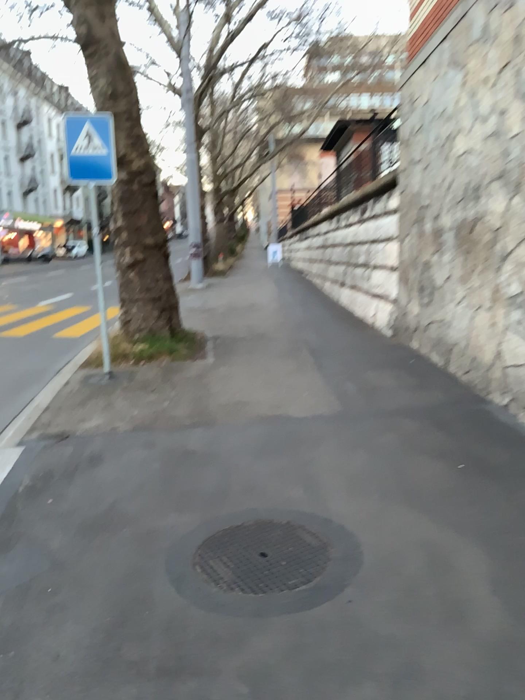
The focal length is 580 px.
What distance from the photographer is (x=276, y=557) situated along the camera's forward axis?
110 inches

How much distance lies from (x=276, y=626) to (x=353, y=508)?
1057mm

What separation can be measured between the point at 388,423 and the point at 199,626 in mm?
2541

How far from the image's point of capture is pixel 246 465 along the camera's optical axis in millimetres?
3963

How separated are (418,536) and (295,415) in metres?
2.04

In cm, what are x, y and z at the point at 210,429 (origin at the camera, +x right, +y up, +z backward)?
(-41, -70, -471)

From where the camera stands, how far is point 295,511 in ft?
10.7

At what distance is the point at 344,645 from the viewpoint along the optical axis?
2.18 metres

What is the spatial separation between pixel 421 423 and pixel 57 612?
2924mm

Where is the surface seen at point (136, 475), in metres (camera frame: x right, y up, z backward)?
(-0.83, -0.88, -3.87)

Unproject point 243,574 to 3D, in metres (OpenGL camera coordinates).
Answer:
(-0.08, -1.06, -2.68)

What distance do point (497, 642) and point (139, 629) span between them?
1383mm

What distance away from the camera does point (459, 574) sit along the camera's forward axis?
259cm

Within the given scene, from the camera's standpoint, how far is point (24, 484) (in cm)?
384

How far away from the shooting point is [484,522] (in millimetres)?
3018

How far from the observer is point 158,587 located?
2.62 meters

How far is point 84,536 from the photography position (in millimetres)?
3115
